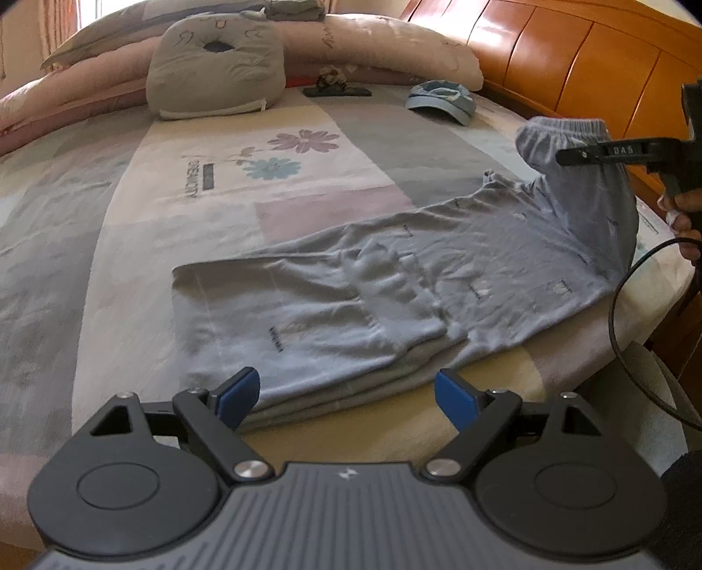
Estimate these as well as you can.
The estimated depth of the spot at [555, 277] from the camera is 28.9 centimeters.
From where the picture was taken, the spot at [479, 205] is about 35.6 centimeters away.
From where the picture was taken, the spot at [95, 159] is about 39.1 centimeters away.
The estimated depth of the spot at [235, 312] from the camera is 21.6 centimeters.
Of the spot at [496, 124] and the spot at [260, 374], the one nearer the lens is the spot at [260, 374].
